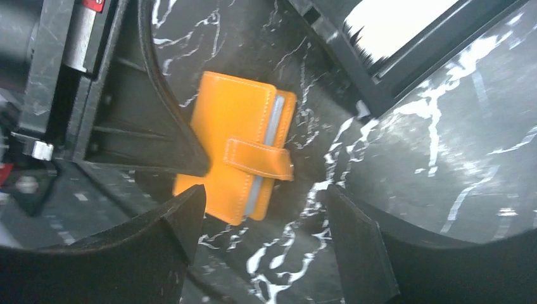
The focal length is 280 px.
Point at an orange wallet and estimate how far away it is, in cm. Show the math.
Location: (243, 110)
Opposite edges: (224, 220), (259, 82)
Size in pixels = sqrt((259 - 224)**2 + (220 - 82)**2) = 142 px
True size ~ 10.3 cm
Depth = focal length * true size / size in pixels = 280 * 10.3 / 142 = 20.3 cm
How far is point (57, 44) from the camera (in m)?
0.119
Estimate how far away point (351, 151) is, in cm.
20.4
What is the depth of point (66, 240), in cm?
29.2
